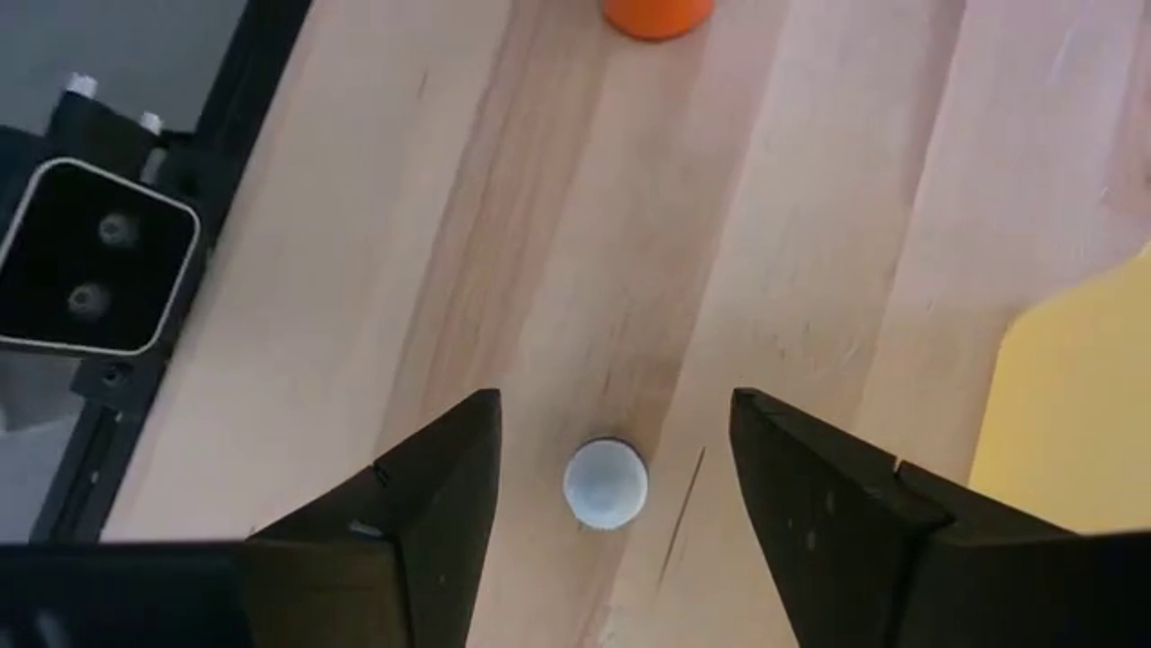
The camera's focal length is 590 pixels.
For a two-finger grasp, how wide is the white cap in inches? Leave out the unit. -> 0.7
